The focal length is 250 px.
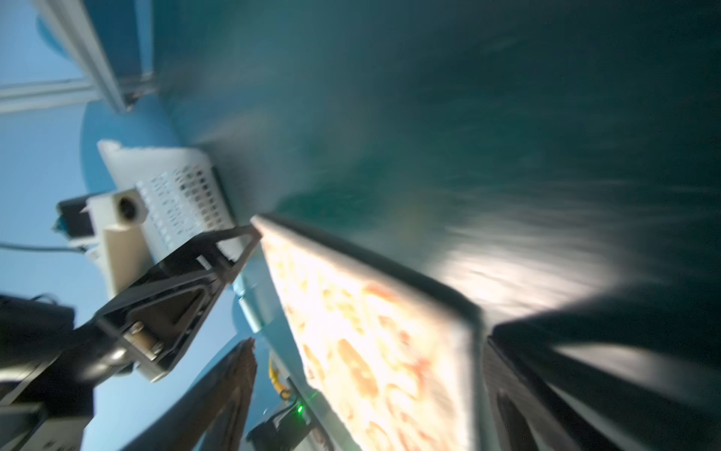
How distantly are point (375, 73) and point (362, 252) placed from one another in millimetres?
83

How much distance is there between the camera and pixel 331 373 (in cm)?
27.2

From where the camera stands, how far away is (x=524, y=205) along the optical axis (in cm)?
6.6

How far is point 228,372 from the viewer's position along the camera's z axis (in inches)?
3.06

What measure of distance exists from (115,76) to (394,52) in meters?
0.631

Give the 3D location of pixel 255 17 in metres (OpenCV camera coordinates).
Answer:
(-0.056, -0.094, 0.132)

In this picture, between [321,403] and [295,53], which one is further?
[321,403]

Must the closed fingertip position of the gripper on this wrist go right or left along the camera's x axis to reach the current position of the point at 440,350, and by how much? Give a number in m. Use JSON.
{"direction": "right", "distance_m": 0.034}

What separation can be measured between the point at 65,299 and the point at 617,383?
2.910 feet

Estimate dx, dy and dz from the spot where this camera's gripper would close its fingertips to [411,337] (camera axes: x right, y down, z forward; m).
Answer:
(0.025, 0.007, 0.027)

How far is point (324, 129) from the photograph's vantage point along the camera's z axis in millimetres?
121

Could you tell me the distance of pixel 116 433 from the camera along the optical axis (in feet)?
2.058

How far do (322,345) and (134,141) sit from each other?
0.668 m

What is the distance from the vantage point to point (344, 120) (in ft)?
0.353

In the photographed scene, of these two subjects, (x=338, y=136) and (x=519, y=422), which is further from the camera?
(x=338, y=136)

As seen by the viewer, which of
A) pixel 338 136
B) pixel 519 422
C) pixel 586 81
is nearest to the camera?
pixel 586 81

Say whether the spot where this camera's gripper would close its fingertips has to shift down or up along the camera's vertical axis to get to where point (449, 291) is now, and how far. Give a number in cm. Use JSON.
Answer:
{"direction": "up", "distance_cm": 2.1}

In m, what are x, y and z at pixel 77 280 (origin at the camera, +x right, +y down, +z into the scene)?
(-0.640, 0.151, 0.569)

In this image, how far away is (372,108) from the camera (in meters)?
0.093

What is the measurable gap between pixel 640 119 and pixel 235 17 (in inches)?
7.32

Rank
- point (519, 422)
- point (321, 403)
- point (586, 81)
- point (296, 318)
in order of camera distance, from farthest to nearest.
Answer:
point (321, 403)
point (296, 318)
point (519, 422)
point (586, 81)

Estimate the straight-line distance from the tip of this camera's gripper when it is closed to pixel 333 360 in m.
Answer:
0.175

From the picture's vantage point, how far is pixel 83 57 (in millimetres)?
349

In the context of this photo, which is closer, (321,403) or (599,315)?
(599,315)

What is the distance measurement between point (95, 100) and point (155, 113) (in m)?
0.102

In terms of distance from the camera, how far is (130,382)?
637 millimetres

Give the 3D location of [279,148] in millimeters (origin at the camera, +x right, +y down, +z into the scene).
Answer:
(-55, -38, 169)
